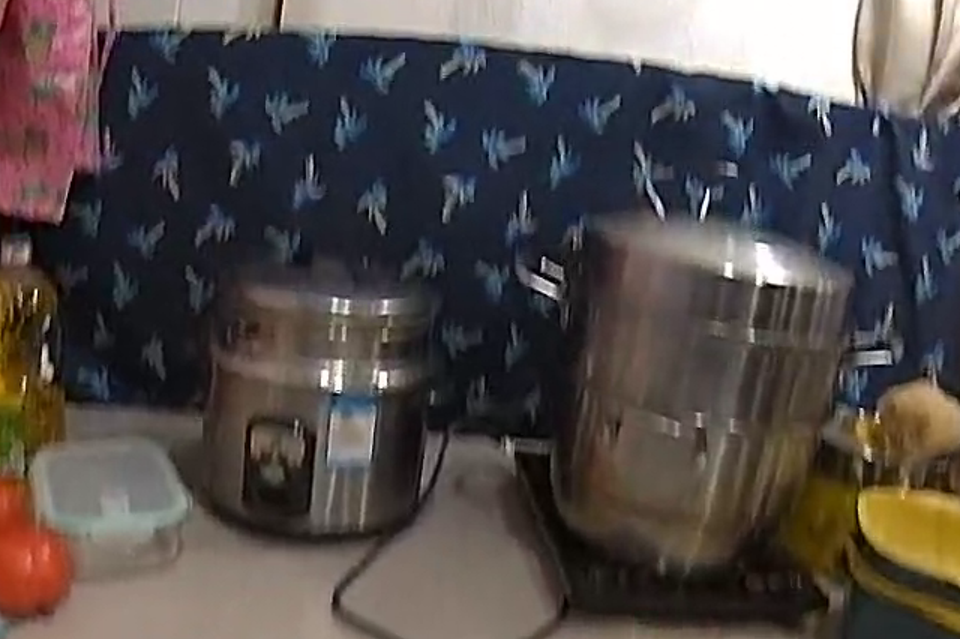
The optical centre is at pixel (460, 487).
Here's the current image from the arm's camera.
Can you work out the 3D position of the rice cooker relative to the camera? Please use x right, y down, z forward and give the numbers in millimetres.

(-143, -33, 879)

